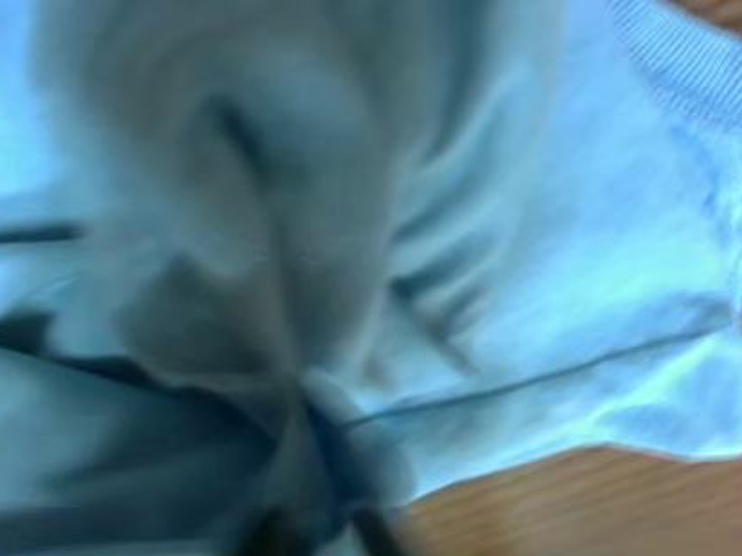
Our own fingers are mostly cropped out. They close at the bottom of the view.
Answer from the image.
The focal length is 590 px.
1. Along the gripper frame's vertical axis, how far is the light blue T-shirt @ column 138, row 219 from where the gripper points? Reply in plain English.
To bring the jaws onto the light blue T-shirt vertically in the wrist view, the gripper should travel 0.038 m up.
